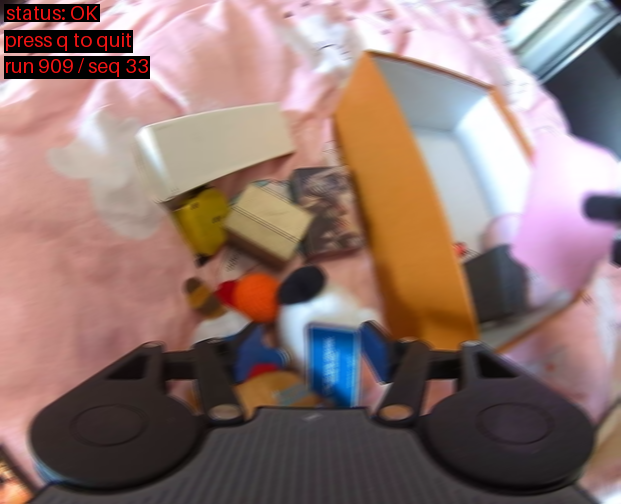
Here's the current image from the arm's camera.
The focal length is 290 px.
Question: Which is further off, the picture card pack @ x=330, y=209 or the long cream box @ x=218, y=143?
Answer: The picture card pack.

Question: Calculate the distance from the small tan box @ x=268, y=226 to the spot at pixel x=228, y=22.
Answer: Approximately 27.8 cm.

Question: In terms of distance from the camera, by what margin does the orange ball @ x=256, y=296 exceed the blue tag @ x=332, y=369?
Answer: Approximately 4.3 cm.

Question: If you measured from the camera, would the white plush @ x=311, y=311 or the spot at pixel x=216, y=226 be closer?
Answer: The white plush @ x=311, y=311.

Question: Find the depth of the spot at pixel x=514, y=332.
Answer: Approximately 20.3 cm.

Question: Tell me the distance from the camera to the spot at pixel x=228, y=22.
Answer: Approximately 25.7 cm.

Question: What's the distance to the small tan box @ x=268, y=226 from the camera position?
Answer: Approximately 21.9 cm.

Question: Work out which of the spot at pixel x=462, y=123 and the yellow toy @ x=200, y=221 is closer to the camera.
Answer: The yellow toy @ x=200, y=221.

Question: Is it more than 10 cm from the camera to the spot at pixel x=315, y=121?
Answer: Yes.

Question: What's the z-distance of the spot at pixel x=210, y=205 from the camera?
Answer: Approximately 22.8 cm.

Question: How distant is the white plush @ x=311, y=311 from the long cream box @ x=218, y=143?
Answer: Approximately 15.1 cm.

